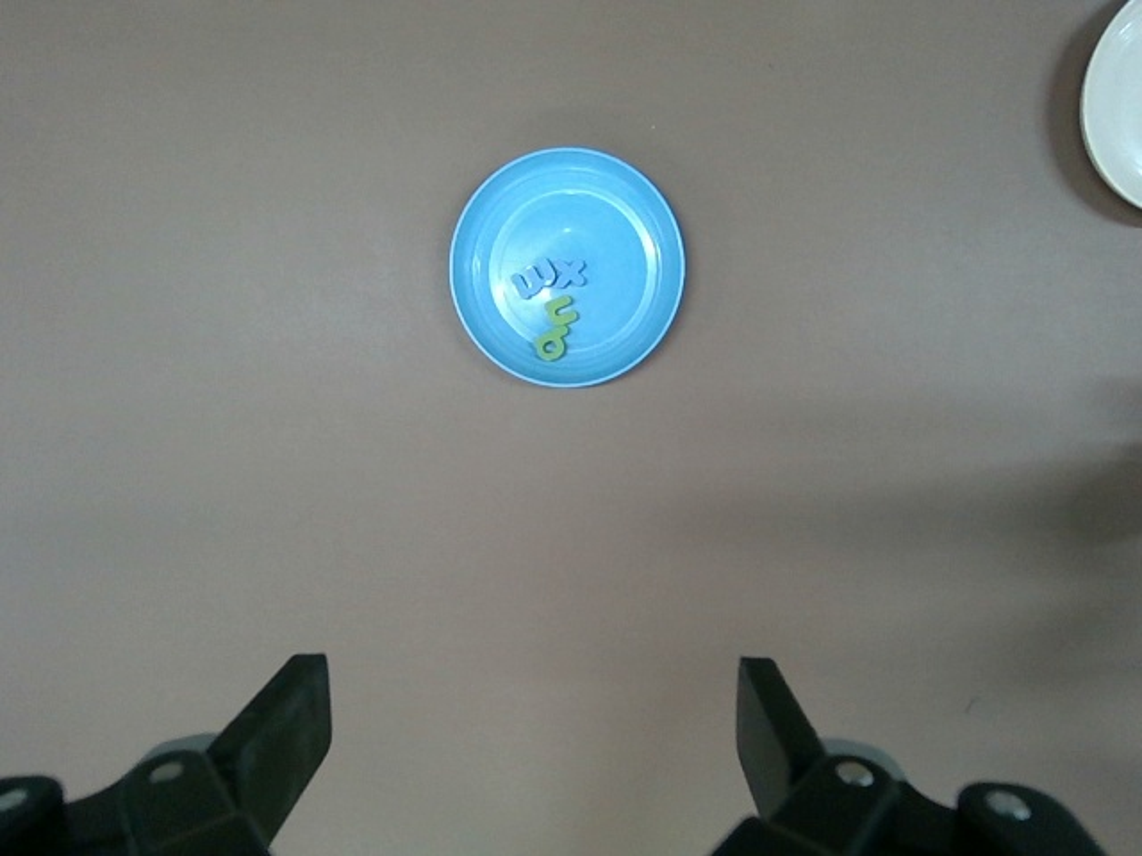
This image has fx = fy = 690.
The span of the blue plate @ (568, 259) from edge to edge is 0.197 meters.
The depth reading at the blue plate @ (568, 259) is 0.599 meters.
